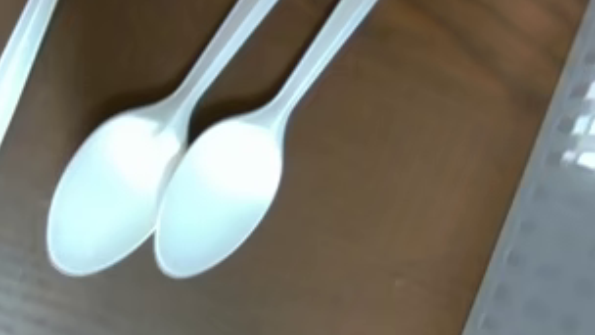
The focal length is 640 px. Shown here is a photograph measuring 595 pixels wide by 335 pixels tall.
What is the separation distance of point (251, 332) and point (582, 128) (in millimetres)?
143

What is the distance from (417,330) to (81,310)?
0.439ft

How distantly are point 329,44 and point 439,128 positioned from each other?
5.5cm

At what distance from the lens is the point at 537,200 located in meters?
0.25

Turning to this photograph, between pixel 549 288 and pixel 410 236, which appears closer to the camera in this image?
pixel 549 288

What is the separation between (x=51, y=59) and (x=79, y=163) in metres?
0.04

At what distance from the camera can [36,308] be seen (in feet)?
0.71

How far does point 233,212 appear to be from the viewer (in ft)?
0.73

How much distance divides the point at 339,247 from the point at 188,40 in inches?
3.76

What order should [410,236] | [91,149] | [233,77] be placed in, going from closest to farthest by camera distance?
[91,149]
[233,77]
[410,236]

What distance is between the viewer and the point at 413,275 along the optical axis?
0.26 meters

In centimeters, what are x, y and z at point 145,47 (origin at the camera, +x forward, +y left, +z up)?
(22.0, 5.3, 4.1)

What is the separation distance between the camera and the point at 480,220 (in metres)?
0.26

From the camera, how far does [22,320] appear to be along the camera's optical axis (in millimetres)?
215

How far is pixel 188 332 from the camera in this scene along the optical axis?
9.16 inches

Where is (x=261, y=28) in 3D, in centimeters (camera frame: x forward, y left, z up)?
(23.1, 1.4, 4.9)

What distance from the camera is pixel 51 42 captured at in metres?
0.21

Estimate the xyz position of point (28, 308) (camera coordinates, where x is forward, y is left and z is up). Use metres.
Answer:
(0.215, 0.096, -0.050)

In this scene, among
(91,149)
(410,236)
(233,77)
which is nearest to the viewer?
(91,149)

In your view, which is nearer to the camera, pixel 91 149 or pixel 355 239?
pixel 91 149

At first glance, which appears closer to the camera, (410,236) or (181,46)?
(181,46)

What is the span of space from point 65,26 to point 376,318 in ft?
0.52

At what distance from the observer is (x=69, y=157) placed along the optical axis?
0.707 ft
